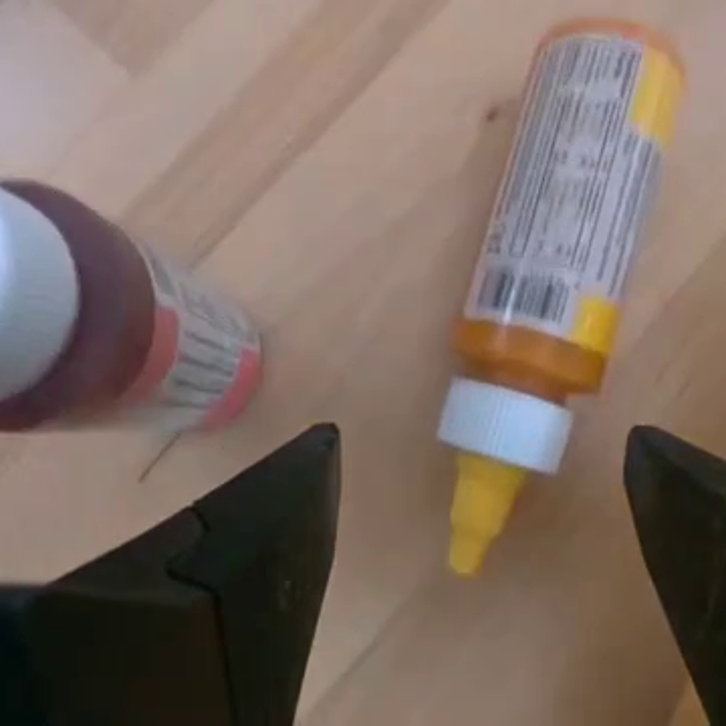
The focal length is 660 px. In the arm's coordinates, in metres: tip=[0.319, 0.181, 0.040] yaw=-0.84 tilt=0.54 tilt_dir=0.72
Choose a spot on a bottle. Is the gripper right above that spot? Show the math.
Bottle: at (581, 180)
Going straight down, the gripper lands at: (464, 473)
Offset right in the picture ~ 0.023 m
Offset up in the picture ~ 0.059 m
Picture right, in the arm's axes = (cos(yaw), sin(yaw)) = (cos(-0.84), sin(-0.84)) = (0.667, -0.745)
Picture up, in the arm's axes = (-sin(yaw), cos(yaw)) = (0.745, 0.667)
Move = offset right * picture right + offset up * picture up = 0.023 * (0.667, -0.745) + 0.059 * (0.745, 0.667) = (0.059, 0.022) m
Goal = tip + move = (0.319, 0.181) + (0.059, 0.022) = (0.378, 0.203) m
Distance to move = sqrt(0.059**2 + 0.022**2) = 0.063 m
Lined up (within 0.02 m)? 0.063 >= 0.02, so no
